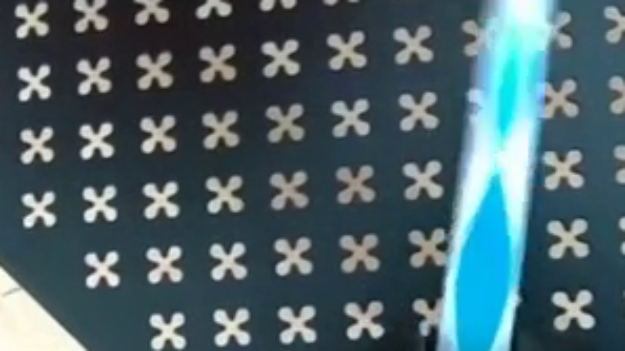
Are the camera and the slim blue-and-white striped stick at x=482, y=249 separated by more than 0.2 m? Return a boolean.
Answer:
false
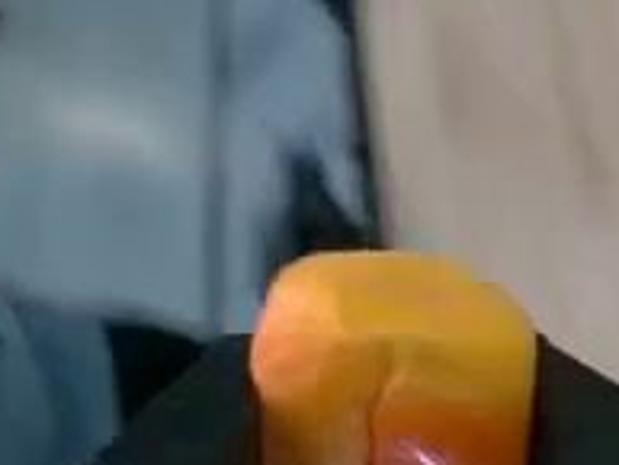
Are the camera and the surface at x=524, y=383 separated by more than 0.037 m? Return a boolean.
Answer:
true
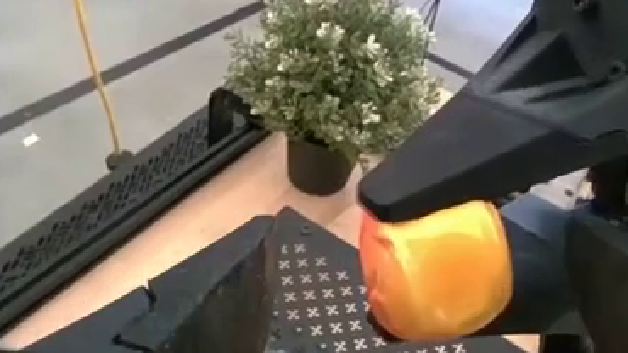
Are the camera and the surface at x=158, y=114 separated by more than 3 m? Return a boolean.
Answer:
false
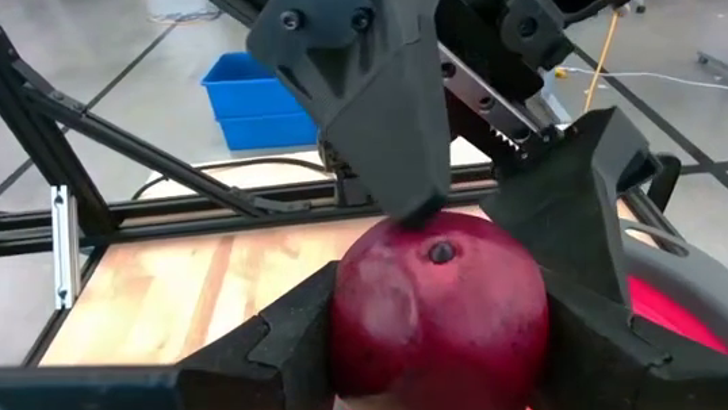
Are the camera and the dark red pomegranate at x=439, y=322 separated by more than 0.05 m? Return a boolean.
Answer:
true
